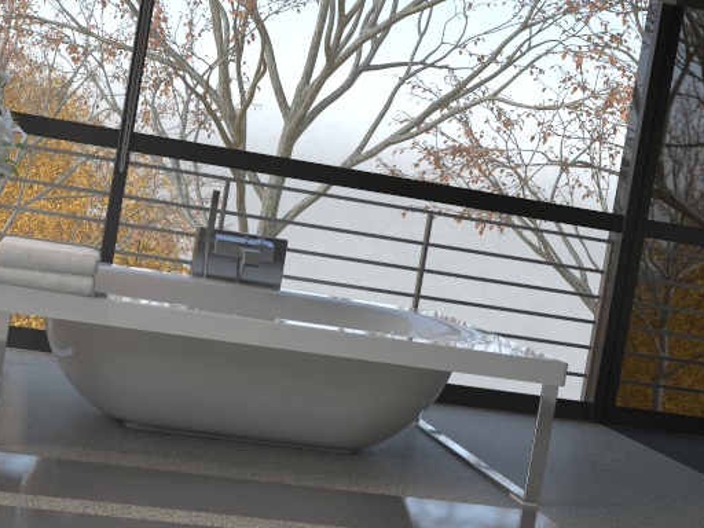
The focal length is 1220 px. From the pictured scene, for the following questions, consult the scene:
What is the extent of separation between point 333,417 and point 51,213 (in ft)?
16.4

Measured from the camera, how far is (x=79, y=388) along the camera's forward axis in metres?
4.30

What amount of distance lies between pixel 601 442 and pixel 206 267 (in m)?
2.07

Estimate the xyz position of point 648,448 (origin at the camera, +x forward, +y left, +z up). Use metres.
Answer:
(5.87, -1.40, -0.87)

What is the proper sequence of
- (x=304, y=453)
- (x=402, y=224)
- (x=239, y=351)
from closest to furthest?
1. (x=239, y=351)
2. (x=304, y=453)
3. (x=402, y=224)

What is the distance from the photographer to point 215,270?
207 inches

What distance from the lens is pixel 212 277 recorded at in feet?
17.3

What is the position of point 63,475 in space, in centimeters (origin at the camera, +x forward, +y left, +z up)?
(356, 85, -62)

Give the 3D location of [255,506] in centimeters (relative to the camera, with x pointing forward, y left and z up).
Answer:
(359, 29, -71)

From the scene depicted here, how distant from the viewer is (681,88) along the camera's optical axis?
6083 mm

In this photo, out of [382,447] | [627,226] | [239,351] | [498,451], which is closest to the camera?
[239,351]

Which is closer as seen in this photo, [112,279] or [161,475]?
[161,475]

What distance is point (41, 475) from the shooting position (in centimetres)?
352

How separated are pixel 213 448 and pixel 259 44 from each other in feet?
12.6

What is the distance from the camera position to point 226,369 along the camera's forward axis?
4165 millimetres

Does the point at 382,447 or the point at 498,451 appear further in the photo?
the point at 498,451

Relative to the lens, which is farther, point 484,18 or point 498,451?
point 484,18

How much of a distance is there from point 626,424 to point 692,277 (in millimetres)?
859

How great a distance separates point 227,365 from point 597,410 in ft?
9.23

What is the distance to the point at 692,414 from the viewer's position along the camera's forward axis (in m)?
5.59

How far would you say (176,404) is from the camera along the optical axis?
4221mm

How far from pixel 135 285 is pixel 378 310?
1037mm

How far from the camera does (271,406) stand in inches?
169
